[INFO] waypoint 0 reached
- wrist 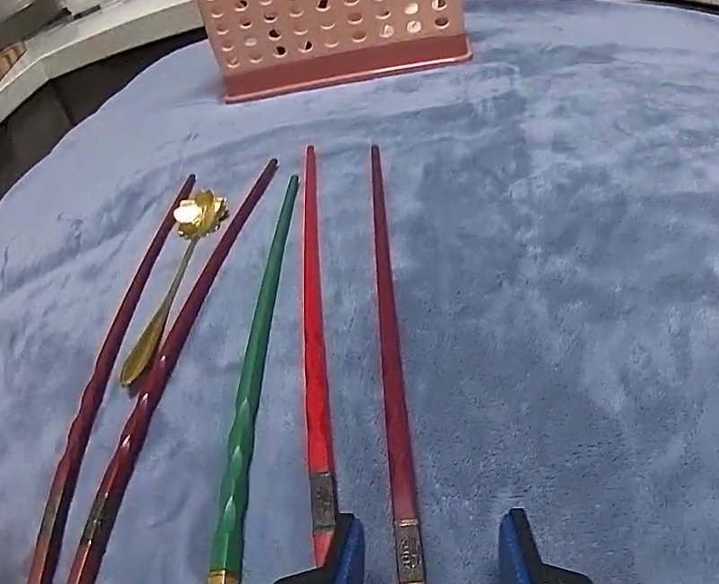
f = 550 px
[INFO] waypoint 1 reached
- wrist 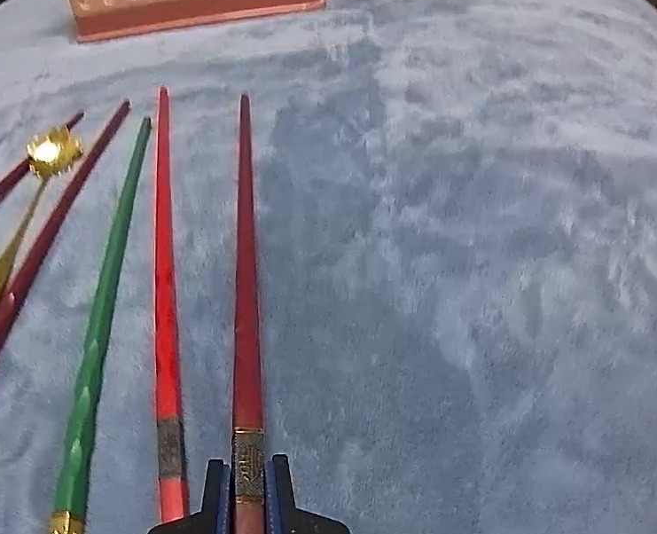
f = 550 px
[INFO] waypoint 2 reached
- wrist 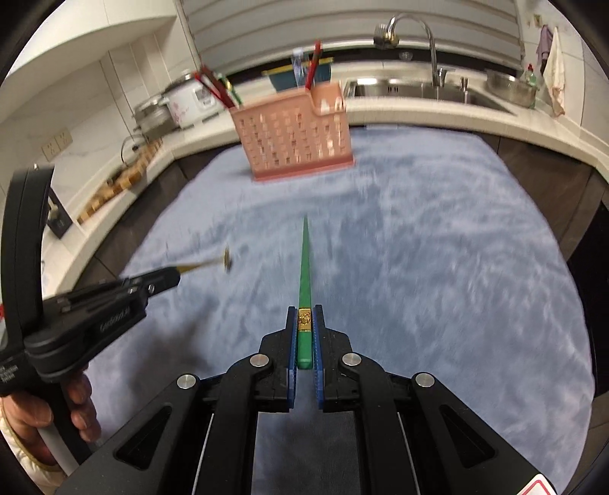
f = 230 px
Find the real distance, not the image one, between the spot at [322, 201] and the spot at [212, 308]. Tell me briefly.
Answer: Close to 0.203m.
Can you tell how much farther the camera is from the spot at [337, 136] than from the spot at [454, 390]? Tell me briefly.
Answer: 0.208m.
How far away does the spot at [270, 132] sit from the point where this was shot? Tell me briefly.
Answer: I'd estimate 0.339m.
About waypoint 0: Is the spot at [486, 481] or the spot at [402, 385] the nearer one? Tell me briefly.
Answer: The spot at [486, 481] is closer.
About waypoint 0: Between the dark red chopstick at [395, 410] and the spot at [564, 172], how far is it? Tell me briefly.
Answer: Looks like 0.143m.
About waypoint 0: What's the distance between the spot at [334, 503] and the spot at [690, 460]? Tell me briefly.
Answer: ~0.105m
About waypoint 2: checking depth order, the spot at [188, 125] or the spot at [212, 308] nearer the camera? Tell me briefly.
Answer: Looks like the spot at [212, 308].
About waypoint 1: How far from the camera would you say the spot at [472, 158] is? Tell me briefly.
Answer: Depth: 0.230m.
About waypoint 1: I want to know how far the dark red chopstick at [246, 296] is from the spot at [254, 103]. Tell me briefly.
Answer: Around 0.126m.
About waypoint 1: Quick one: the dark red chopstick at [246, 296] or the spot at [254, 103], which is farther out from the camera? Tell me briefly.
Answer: Farther: the spot at [254, 103]
